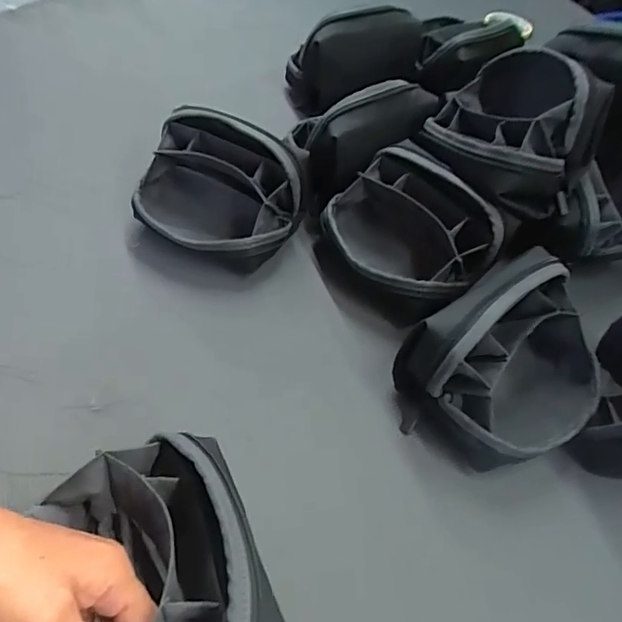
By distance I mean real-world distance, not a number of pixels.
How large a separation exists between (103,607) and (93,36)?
1.12 m

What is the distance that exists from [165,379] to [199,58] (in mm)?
1013

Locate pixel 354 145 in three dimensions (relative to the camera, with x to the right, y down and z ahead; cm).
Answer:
(4.8, -18.3, 56.5)

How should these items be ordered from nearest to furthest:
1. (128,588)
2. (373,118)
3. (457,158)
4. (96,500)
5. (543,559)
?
1. (128,588)
2. (96,500)
3. (543,559)
4. (457,158)
5. (373,118)

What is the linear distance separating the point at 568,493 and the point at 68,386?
1.475 ft

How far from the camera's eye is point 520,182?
46.9cm

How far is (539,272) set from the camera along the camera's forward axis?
1.388 ft

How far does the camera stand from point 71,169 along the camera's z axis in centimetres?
102.1

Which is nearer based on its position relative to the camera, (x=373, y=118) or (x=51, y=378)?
(x=51, y=378)

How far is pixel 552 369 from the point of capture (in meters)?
0.50

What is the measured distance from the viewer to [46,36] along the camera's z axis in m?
1.01

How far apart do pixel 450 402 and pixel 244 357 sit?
194 millimetres

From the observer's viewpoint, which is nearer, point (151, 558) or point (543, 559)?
point (151, 558)

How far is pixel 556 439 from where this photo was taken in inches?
16.70

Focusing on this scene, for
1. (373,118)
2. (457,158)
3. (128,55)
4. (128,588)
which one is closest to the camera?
(128,588)

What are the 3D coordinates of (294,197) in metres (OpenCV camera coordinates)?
(-0.018, -0.120, 0.540)

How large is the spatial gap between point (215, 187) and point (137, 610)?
43.4cm

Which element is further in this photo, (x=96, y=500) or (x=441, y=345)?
(x=441, y=345)

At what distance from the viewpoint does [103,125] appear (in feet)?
3.52

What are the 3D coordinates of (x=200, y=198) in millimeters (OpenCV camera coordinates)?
(-126, -129, 586)

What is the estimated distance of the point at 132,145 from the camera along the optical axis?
3.494 feet

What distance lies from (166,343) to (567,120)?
1.404 ft

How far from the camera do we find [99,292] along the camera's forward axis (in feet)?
1.73
